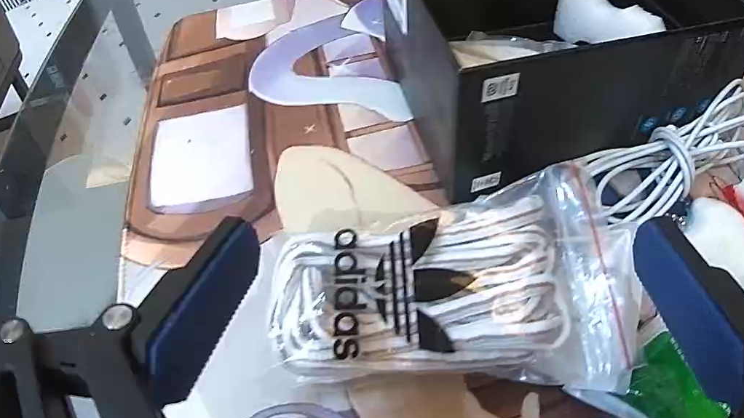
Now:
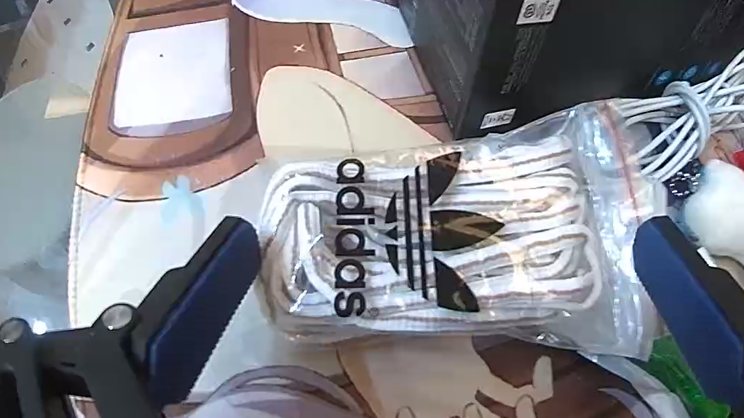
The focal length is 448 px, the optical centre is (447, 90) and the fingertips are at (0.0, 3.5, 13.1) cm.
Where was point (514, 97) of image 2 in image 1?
[498, 161]
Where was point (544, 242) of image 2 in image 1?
[512, 291]
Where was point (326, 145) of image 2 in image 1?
[335, 215]
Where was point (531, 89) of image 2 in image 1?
[515, 152]
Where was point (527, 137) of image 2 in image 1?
[500, 200]
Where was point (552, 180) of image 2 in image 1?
[520, 237]
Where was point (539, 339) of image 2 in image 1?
[522, 377]
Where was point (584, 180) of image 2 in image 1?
[554, 234]
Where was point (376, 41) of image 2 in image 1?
[379, 117]
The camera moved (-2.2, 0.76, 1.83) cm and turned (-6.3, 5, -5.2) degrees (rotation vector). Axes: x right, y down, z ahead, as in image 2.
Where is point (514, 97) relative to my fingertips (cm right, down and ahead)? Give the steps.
Same point in image 1: (498, 161)
Lens distortion: small
Without the rotation = (498, 161) rotated by (6.3, -5, 5.2) degrees = (454, 113)
Shift in x = 454 − 514 = -60 px
Pixels from centre = 454 − 447 = 7 px
Depth = (focal length × move right − pixels from centre × move ahead) ÷ shift = (448 × (-2.2) − 7 × 1.83) ÷ (-60) = (-985.6 − 12.81) ÷ (-60) = -998.41 ÷ (-60) = 16.6 cm
Right of the camera = (x − centre x) × depth ÷ focal length = (514 − 447) × 16.6 ÷ 448 = 2.5 cm
Down from the camera = (y − centre y) × depth ÷ focal length = (97 − 90) × 16.6 ÷ 448 = 0.3 cm
Offset = (right, down, depth) − fingertips = (2.5, 0.3, 16.6) − (0.0, 3.5, 13.1) = (2.5, -3.2, 3.5) cm
Between the fingers? no
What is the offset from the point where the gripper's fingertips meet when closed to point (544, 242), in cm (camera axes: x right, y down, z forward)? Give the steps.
Same point in image 1: (512, 291)
Lens distortion: large, but it mostly cancels out here
Without the rotation = (512, 291) rotated by (6.3, -5, 5.2) degrees = (455, 236)
Shift in x = 455 − 544 = -89 px
Pixels from centre = 455 − 447 = 8 px
Depth = (focal length × move right − pixels from centre × move ahead) ÷ shift = (448 × (-2.2) − 8 × 1.83) ÷ (-89) = (-985.6 − 14.64) ÷ (-89) = -1000.24 ÷ (-89) = 11.2 cm
Right of the camera ≈ 2.6 cm
Down from the camera ≈ 4.0 cm
Offset = (right, down, depth) − fingertips = (2.6, 4.0, 11.2) − (0.0, 3.5, 13.1) = (2.6, 0.5, -1.9) cm
Between the fingers? maybe
